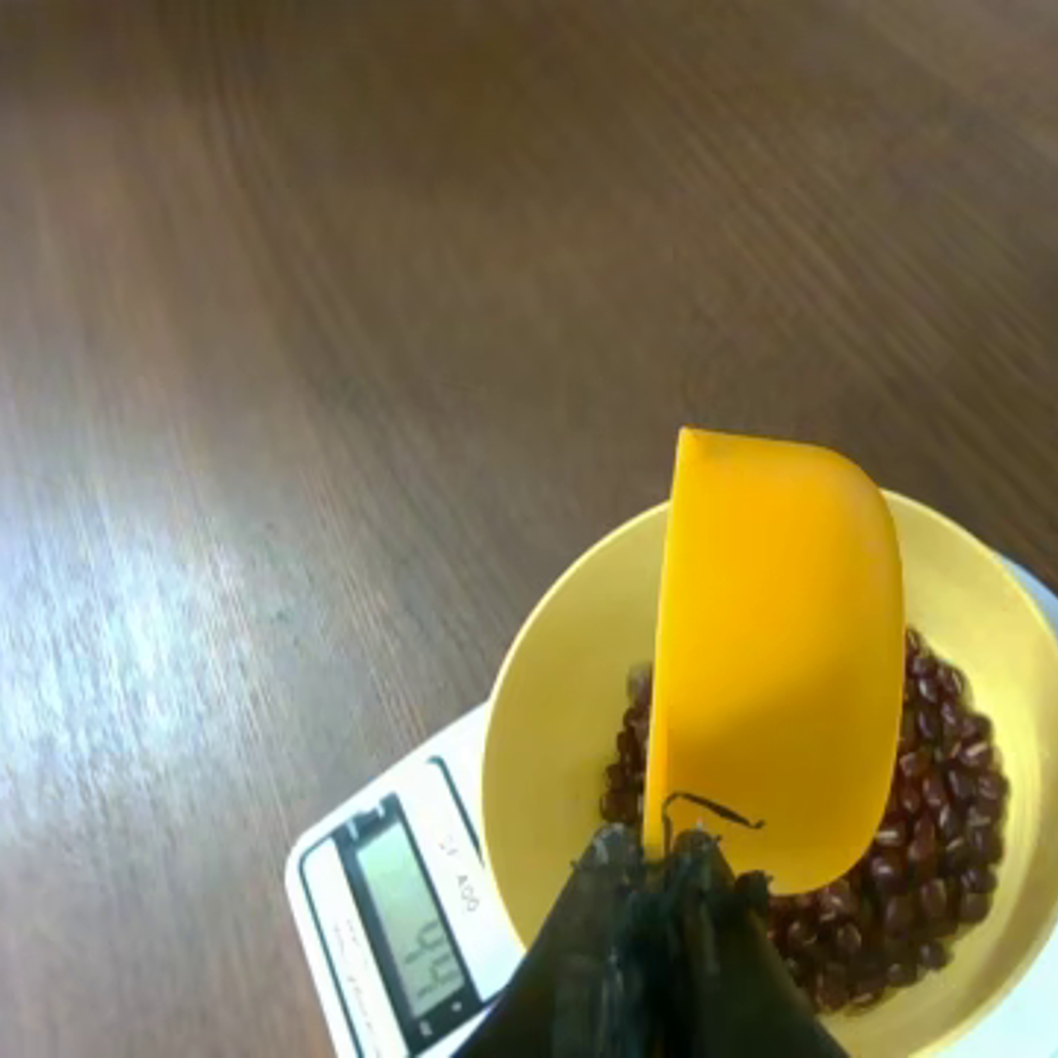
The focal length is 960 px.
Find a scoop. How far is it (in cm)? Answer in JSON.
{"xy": [780, 568], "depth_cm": 11.2}
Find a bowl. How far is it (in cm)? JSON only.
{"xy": [586, 642], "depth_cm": 22.2}
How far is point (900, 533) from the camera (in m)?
0.20
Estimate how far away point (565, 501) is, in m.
0.33
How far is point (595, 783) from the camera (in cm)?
22.3
